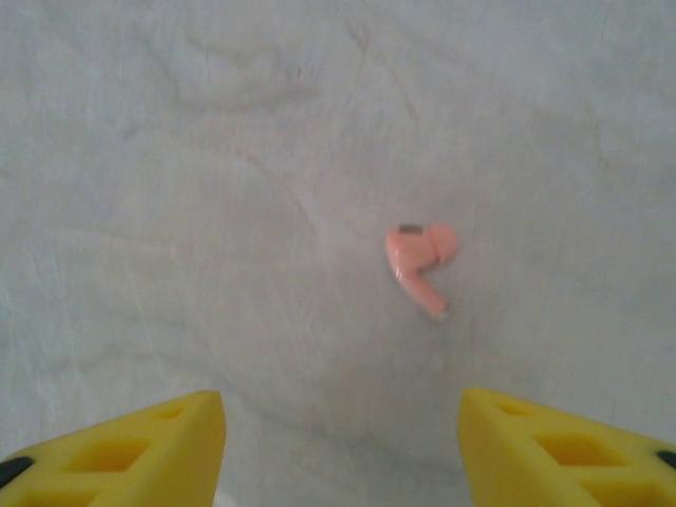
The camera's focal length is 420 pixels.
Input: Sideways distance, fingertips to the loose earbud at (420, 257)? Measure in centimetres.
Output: 2.7 cm to the right.
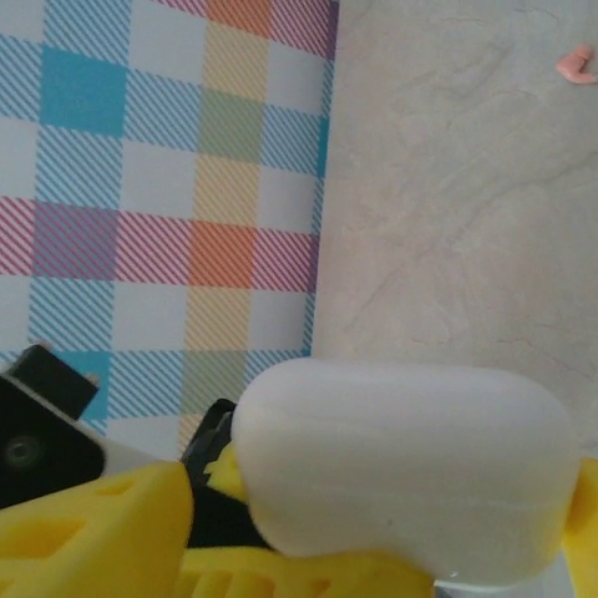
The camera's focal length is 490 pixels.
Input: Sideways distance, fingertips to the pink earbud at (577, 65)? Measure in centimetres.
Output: 14.4 cm to the right.
